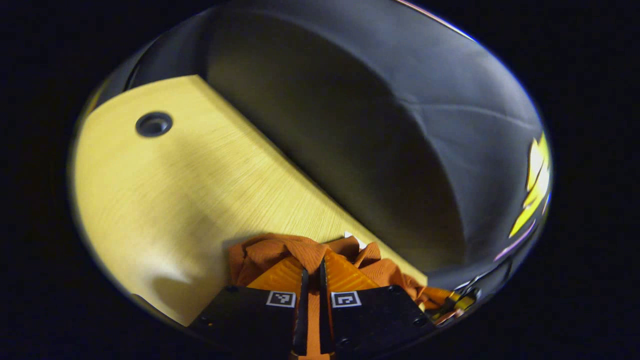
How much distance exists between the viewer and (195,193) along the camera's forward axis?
0.120 meters

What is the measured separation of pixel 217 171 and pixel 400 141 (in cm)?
19.1

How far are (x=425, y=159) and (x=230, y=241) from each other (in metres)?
0.207

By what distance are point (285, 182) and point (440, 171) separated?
7.32 inches

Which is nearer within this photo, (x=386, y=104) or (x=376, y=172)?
(x=386, y=104)

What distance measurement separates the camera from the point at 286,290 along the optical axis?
7.0cm

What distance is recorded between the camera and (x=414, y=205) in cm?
17.2

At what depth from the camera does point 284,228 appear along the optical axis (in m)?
0.174

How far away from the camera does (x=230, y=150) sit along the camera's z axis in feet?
0.558

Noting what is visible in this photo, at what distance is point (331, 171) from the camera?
21.0 cm

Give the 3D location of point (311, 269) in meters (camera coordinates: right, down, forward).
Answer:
(-0.005, 0.068, 0.098)

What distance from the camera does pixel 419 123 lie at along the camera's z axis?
0.366 ft

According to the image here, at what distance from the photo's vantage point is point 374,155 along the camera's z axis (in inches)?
6.29

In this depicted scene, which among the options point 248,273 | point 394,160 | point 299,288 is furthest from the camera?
point 394,160

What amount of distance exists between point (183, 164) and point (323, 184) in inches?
7.47

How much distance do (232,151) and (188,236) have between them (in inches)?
4.80

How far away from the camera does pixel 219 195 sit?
0.456 feet

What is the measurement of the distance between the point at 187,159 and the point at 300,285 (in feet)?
0.553

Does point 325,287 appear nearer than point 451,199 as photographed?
Yes

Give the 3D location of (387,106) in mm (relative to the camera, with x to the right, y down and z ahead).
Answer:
(62, -79, 118)

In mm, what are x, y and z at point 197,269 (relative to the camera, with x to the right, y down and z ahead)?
(-104, 84, 88)

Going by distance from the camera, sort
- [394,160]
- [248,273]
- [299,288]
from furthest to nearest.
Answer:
1. [394,160]
2. [248,273]
3. [299,288]

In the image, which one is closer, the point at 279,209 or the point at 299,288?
the point at 299,288
